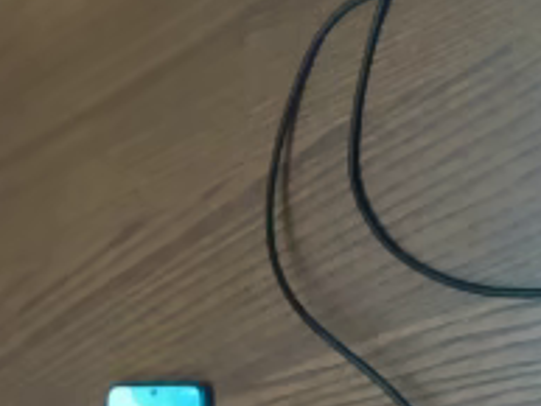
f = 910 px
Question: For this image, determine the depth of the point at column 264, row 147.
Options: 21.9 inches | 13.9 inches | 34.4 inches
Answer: 21.9 inches

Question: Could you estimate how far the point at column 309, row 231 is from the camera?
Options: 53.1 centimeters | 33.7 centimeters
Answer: 53.1 centimeters

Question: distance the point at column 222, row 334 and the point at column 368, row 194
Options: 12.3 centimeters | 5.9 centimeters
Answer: 12.3 centimeters

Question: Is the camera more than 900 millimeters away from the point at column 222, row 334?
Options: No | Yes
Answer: No

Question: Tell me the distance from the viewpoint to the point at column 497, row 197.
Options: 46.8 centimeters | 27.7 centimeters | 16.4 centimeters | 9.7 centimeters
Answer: 46.8 centimeters

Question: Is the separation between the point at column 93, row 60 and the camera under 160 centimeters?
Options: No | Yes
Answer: Yes

